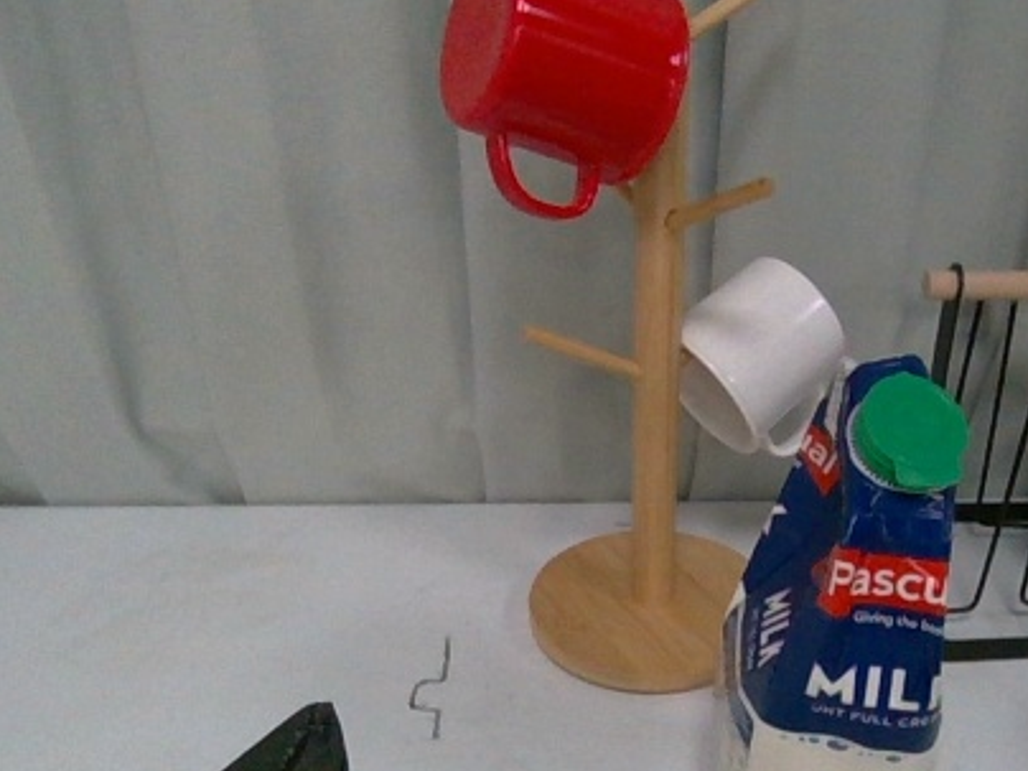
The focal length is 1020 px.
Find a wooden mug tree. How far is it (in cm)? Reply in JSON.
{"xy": [629, 606], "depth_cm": 52.0}
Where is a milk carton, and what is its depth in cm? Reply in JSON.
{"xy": [820, 754], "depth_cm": 30.7}
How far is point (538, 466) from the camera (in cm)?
60.7
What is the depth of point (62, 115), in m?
0.469
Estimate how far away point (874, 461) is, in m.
0.273
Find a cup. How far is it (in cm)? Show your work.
Pixel: (561, 54)
Endpoints: (444, 51), (670, 122)
Size in pixels = sqrt((670 - 444)**2 + (122 - 51)**2) = 237 px
True size ~ 8.5 cm
Depth = focal length * true size / size in pixels = 1020 * 8.5 / 237 = 36.6 cm
